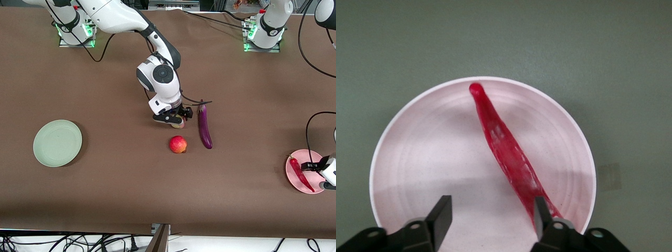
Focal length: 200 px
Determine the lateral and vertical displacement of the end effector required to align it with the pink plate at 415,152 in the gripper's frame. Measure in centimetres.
7.5 cm left, 3.7 cm up
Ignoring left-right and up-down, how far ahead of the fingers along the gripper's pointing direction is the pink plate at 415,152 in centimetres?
3.0 cm
